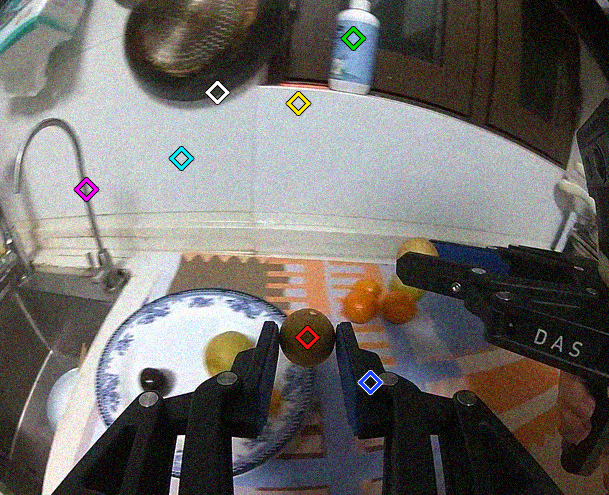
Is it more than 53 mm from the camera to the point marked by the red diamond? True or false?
true

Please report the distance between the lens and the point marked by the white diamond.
The camera is 286 mm from the point marked by the white diamond.

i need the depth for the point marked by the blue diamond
The camera is 73 mm from the point marked by the blue diamond.

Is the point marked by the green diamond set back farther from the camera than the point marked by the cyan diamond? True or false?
false

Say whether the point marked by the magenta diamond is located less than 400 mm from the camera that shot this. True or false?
true

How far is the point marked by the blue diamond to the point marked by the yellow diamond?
approx 333 mm

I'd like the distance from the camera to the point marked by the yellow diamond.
Its depth is about 311 mm.

